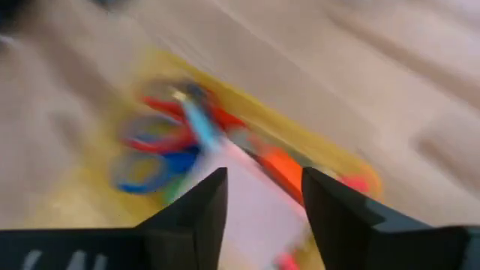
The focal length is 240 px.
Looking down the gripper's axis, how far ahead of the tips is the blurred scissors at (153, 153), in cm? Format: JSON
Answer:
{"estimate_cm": 8.0}
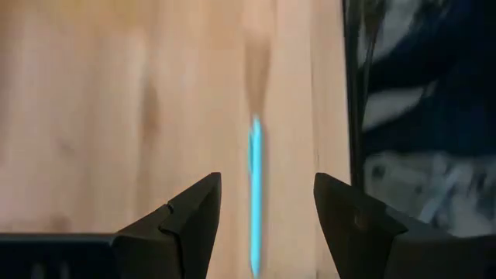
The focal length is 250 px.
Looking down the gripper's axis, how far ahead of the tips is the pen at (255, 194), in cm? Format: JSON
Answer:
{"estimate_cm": 11.5}
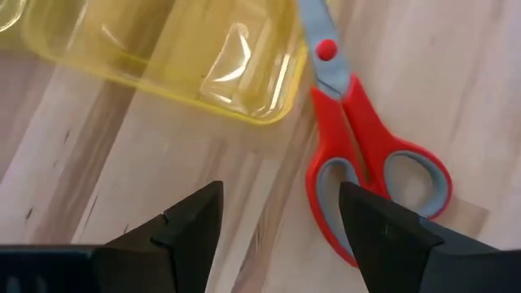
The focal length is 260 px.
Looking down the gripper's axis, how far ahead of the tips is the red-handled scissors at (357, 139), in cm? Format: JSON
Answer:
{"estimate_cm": 3.9}
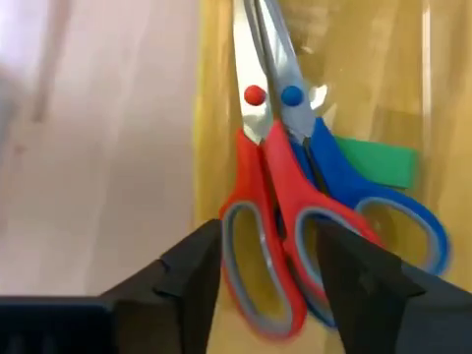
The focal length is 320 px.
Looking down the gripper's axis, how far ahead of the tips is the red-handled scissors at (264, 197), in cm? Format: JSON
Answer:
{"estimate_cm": 2.3}
